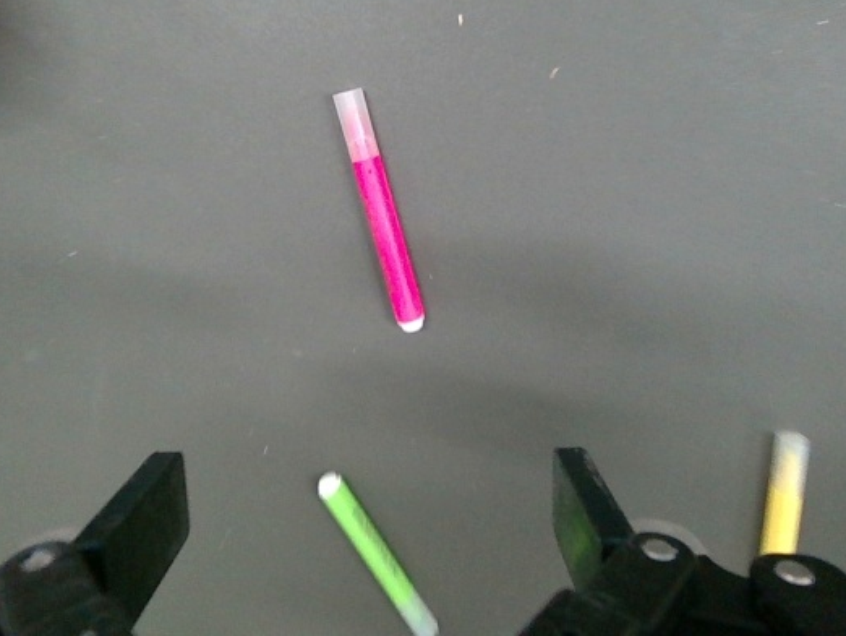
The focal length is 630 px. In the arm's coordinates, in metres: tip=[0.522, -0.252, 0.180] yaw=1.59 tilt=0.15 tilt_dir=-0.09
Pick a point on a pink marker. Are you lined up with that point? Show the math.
Pink marker: pixel (350, 104)
Where the gripper would land: (397, 290)
Gap right in the picture ≈ -0.021 m
Gap up in the picture ≈ 0.097 m
Picture right, in the arm's axes = (cos(yaw), sin(yaw)) = (cos(1.59), sin(1.59)) = (-0.019, 1.000)
Picture up, in the arm's axes = (-sin(yaw), cos(yaw)) = (-1.000, -0.019)
Move = gap right · picture right + gap up · picture up = -0.021 · (-0.019, 1.000) + 0.097 · (-1.000, -0.019) = (-0.097, -0.023) m
New position = tip + move = (0.522, -0.252) + (-0.097, -0.023) = (0.425, -0.275) m
Distance to move = √((-0.097)² + (-0.023)²) = 0.100 m
Lined up (within 0.02 m)? 0.100 ≥ 0.02, so no
